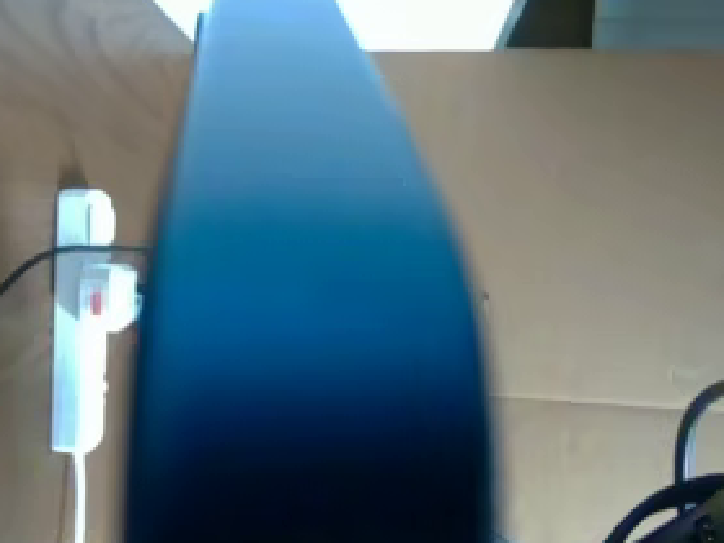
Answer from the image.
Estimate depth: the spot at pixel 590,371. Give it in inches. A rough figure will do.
39 in.
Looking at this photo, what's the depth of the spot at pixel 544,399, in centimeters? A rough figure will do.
100 cm.
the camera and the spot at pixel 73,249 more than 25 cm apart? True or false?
True.
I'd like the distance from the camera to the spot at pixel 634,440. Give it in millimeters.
990 mm.
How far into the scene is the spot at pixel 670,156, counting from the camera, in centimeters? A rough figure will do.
98 cm.
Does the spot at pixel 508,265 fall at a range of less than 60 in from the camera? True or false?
True.
